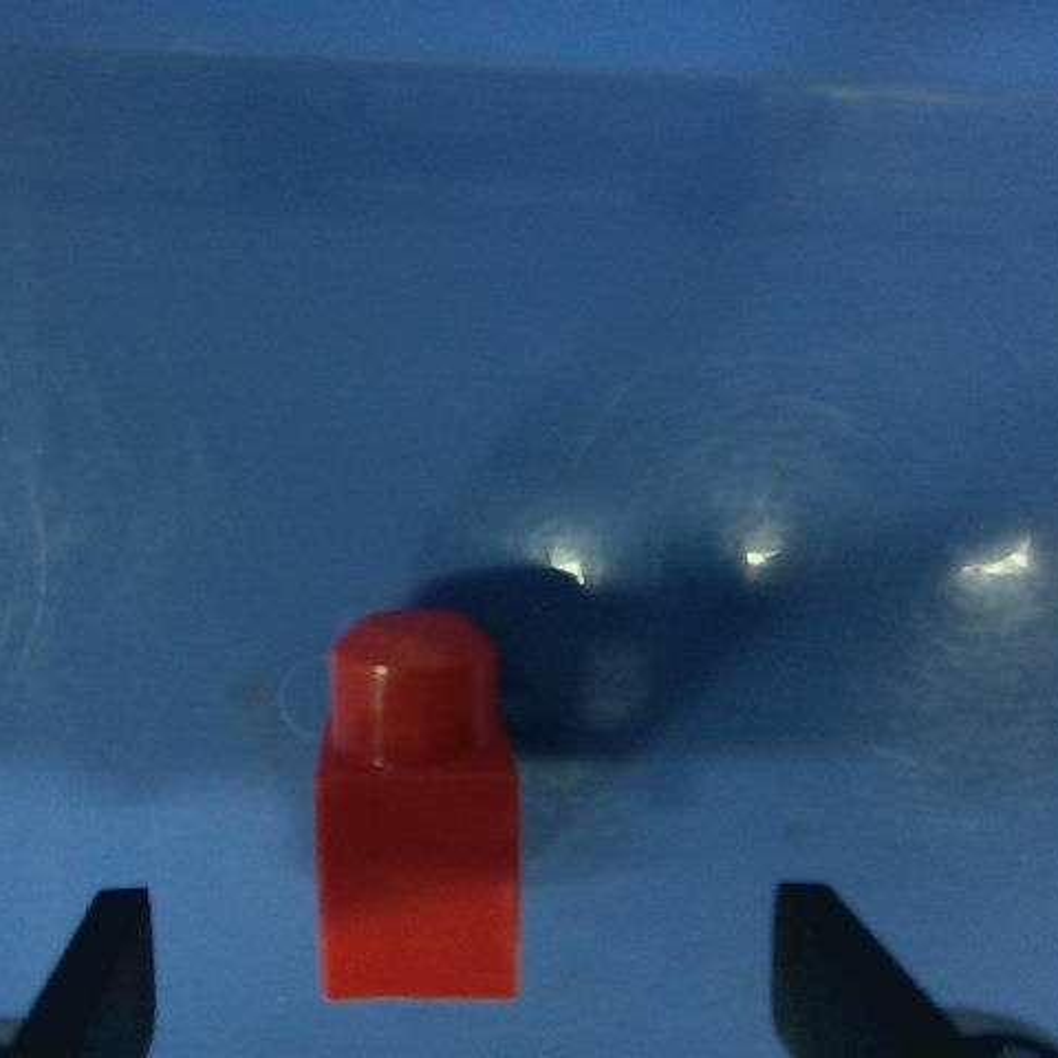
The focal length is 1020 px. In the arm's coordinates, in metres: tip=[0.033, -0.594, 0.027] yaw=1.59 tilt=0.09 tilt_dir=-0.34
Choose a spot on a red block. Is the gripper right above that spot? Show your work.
Red block: pixel (415, 781)
Spot straight below the gripper: (467, 899)
Gap right in the image ≈ -0.008 m
Gap up in the image ≈ 0.022 m
Image right, in the arm's axes = (cos(yaw), sin(yaw)) = (cos(1.59), sin(1.59)) = (-0.019, 1.000)
Image up, in the arm's axes = (-sin(yaw), cos(yaw)) = (-1.000, -0.019)
Move = gap right · image right + gap up · image up = -0.008 · (-0.019, 1.000) + 0.022 · (-1.000, -0.019) = (-0.022, -0.008) m
Target = tip + move = (0.033, -0.594) + (-0.022, -0.008) = (0.011, -0.602) m
Length of the move = √((-0.022)² + (-0.008)²) = 0.023 m
Lined up (within 0.02 m)? 0.023 ≥ 0.02, so no
